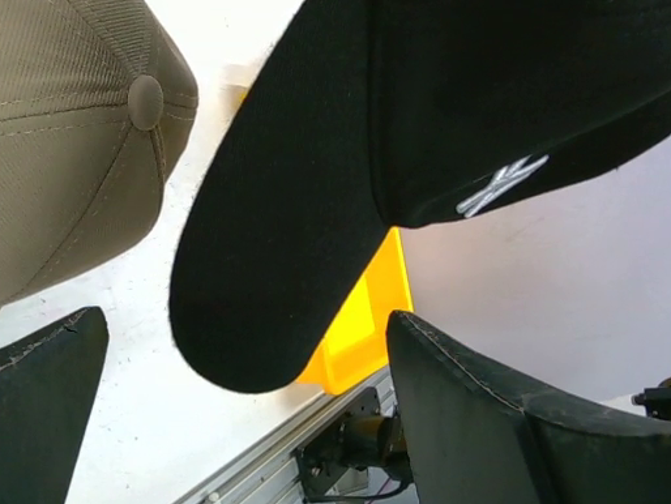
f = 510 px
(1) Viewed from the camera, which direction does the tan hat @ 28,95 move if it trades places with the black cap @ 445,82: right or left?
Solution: right
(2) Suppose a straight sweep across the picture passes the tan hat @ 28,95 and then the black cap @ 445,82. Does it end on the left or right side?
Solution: right
